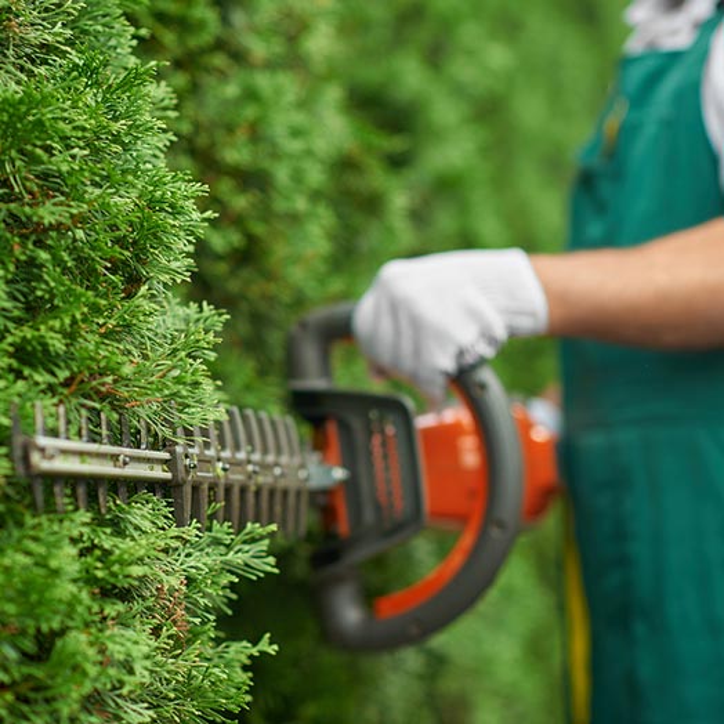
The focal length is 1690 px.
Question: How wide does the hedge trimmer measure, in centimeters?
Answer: 22.7

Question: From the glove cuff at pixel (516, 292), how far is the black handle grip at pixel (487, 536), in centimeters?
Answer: 16.7

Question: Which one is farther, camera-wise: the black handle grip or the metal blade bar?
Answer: black handle grip

